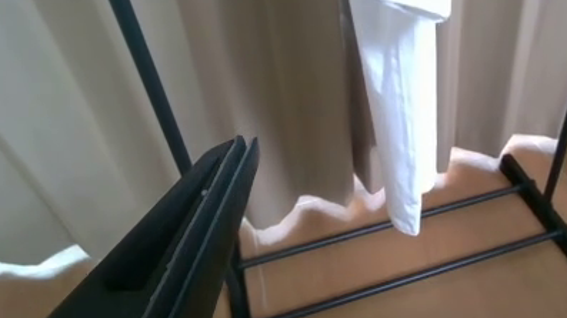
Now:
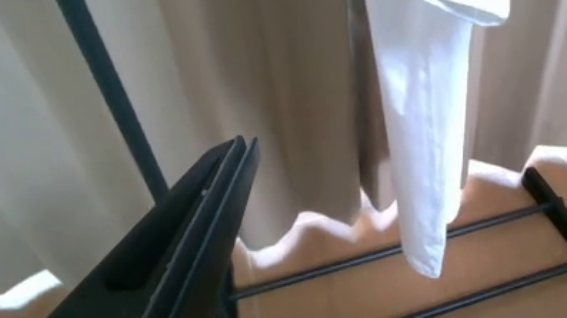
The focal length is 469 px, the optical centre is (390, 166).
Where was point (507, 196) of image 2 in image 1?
[486, 179]
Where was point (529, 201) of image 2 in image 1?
[505, 183]
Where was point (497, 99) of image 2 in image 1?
[475, 92]
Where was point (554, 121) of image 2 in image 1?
[528, 114]
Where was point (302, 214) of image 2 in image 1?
[301, 197]
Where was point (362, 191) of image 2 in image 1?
[355, 176]
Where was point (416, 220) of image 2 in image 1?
[395, 183]
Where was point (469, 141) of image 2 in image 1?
[449, 130]
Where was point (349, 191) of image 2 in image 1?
[343, 176]
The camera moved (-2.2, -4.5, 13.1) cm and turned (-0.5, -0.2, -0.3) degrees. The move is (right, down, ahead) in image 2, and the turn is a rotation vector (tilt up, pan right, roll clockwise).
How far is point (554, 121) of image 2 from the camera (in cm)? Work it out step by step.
Match in image 1: (528, 114)
Lens distortion: small
With the camera's turn undone = (528, 114) rotated by (0.5, 0.2, 0.3) degrees = (530, 111)
Disparity in x = 530 - 554 = -24 px
Pixels from centre = 530 - 390 = 140 px
Depth = (focal length * move right - pixels from centre * move ahead) / disparity = (469 * (-2.2) - 140 * 13.1) / (-24) = (-1031.8 - 1834) / (-24) = -2865.8 / (-24) = 119.4 cm
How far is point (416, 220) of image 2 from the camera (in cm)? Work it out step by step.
Match in image 1: (395, 183)
Lens distortion: small
With the camera's turn undone = (395, 183) rotated by (0.5, 0.2, 0.3) degrees = (397, 179)
Disparity in y = 179 - 220 = -41 px
Pixels from centre = 179 - 166 = 13 px
Depth = (focal length * move down - pixels from centre * move ahead) / disparity = (469 * (-4.5) - 13 * 13.1) / (-41) = (-2110.5 - 170.3) / (-41) = -2280.8 / (-41) = 55.6 cm
